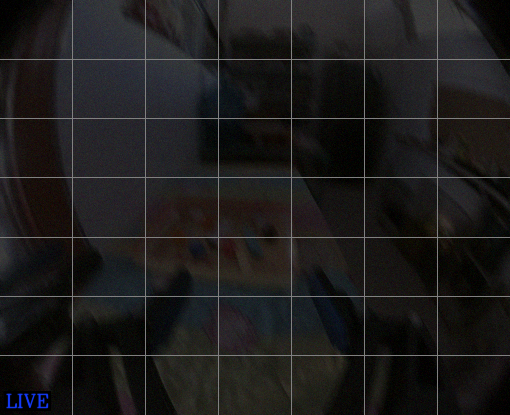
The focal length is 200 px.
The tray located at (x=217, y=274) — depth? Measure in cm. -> The tray located at (x=217, y=274) sits about 30.1 cm away.
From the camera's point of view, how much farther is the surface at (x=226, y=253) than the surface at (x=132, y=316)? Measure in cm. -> 30.6 cm more distance.
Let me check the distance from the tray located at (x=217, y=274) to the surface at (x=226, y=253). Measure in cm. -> Straight line: 7.3 cm.
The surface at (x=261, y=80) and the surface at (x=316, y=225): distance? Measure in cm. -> Straight line: 223.7 cm.
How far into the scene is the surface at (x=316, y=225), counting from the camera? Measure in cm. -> Looks like 47.3 cm.
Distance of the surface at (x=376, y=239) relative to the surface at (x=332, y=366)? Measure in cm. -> About 135.3 cm apart.
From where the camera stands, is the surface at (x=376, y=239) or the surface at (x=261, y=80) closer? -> The surface at (x=376, y=239) is nearer the lens.
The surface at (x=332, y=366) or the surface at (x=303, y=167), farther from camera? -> The surface at (x=303, y=167) is farther.
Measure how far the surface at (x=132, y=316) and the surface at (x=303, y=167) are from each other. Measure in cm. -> It's about 242.8 cm.
